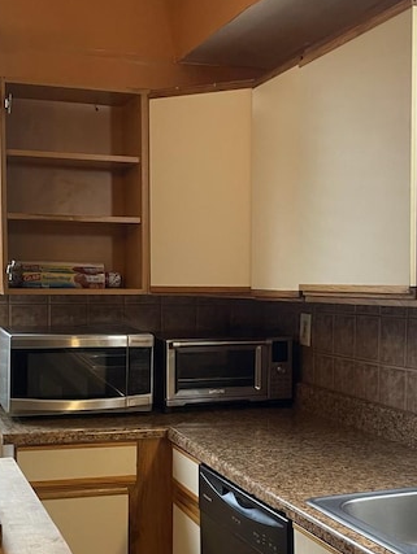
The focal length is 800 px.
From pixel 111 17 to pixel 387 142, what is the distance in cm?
157

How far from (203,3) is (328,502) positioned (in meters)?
1.93

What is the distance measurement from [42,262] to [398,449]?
1.42 meters

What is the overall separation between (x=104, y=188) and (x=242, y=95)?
2.15ft

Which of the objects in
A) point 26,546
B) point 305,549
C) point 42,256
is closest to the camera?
point 26,546

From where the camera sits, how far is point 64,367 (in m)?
2.62

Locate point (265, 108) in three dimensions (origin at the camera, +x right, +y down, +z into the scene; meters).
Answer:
(0.19, -0.55, 2.66)

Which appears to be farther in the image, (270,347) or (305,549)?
(270,347)

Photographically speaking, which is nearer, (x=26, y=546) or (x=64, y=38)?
(x=26, y=546)

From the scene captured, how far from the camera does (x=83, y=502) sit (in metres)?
2.48

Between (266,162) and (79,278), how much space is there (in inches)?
29.8

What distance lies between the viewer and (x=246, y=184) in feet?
9.16

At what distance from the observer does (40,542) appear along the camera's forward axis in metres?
1.35

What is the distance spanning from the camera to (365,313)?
2.52 metres

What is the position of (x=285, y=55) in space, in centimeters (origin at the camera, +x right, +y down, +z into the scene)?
(29, -84, 308)

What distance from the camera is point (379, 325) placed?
244cm

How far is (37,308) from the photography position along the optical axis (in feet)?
9.68

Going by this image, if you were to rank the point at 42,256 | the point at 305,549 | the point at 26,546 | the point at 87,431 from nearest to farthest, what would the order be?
the point at 26,546
the point at 305,549
the point at 87,431
the point at 42,256

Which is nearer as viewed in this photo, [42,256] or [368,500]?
[368,500]

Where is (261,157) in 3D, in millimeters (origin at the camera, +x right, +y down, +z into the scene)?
(177, -397, 2696)

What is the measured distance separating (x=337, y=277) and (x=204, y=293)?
28.9 inches

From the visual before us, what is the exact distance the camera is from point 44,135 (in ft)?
9.83

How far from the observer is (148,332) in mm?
2807
